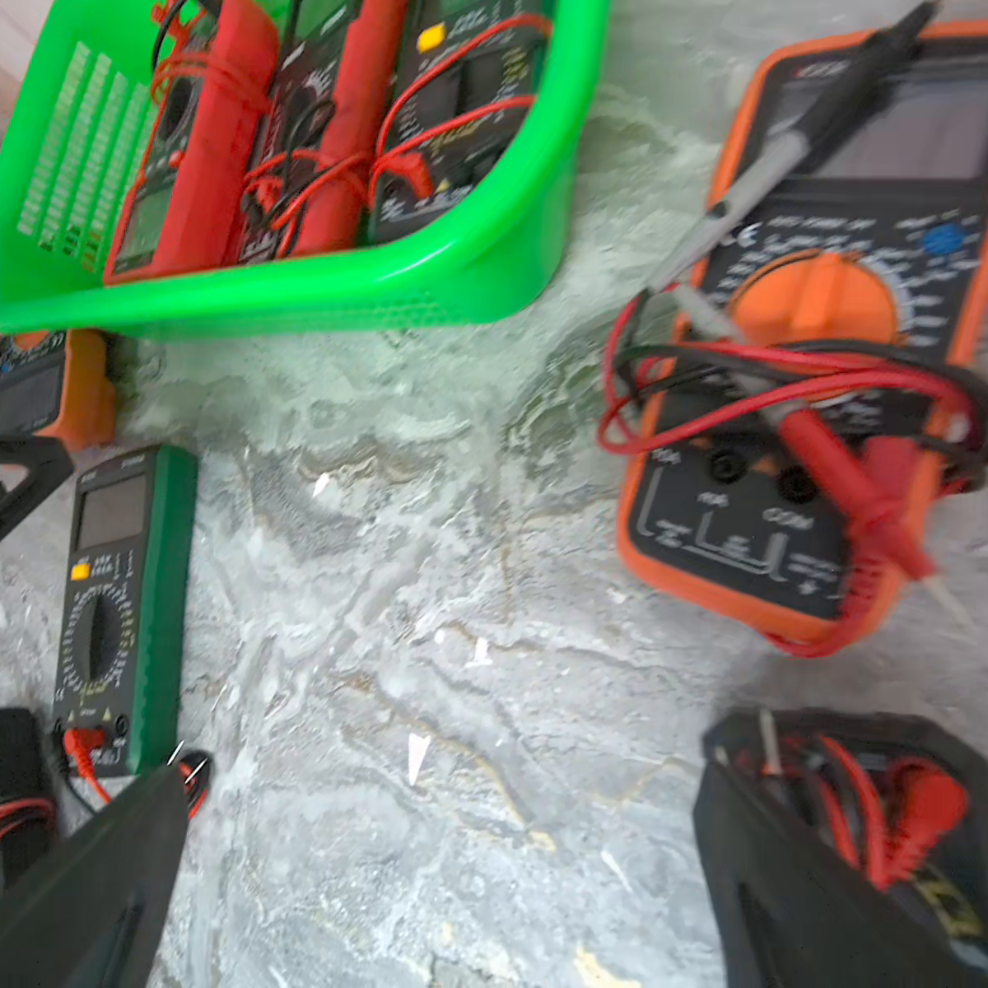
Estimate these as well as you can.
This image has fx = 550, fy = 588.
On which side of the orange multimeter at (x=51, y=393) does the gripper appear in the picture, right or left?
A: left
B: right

B

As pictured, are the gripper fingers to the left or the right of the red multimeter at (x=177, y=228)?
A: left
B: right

B

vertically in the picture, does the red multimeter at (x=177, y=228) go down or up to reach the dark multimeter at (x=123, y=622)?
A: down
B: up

A

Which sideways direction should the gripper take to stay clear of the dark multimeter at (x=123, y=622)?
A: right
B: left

A

